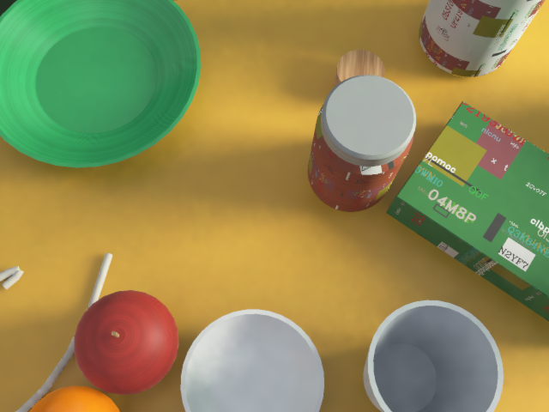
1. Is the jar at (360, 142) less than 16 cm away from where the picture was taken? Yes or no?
No
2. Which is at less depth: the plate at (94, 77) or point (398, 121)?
point (398, 121)
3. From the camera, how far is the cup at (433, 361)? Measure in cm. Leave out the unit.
42.8
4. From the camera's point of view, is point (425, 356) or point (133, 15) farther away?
point (133, 15)
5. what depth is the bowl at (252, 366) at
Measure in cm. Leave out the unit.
42.8
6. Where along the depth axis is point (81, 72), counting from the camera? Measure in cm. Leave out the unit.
49.7
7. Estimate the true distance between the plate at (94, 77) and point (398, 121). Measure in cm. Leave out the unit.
24.8
